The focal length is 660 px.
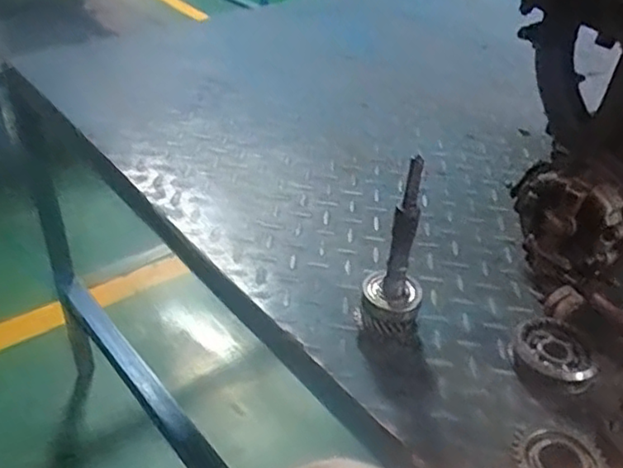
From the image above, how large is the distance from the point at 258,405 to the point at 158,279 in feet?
1.561

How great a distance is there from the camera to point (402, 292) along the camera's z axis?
0.571 m

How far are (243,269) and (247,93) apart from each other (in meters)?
0.501

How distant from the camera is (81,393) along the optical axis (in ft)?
4.907

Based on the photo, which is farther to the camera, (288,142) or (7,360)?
(7,360)

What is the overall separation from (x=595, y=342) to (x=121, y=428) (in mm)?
1119

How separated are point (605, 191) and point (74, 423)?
1.279m

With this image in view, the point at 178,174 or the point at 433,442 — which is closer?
the point at 433,442

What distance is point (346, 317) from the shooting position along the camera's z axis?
624 millimetres

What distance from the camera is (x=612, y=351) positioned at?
1.906 ft

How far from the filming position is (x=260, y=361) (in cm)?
165.8

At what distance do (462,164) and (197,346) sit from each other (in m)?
1.020

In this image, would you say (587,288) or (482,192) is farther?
(482,192)

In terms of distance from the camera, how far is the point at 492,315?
0.629 m

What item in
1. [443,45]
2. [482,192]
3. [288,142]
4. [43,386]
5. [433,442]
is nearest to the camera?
[433,442]

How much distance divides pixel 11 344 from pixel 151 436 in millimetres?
441

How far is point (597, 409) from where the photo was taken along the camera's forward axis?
53.1cm

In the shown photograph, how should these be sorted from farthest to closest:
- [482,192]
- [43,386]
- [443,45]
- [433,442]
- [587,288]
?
1. [43,386]
2. [443,45]
3. [482,192]
4. [587,288]
5. [433,442]

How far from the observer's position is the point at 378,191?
0.794 meters

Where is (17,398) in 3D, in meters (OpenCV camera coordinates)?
(-0.664, 0.371, 1.490)

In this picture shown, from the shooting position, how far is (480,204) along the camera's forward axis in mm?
792

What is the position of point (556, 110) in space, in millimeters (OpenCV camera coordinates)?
(275, -139, 741)

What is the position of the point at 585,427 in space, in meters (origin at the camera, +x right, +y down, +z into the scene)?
(0.215, 0.152, 0.517)
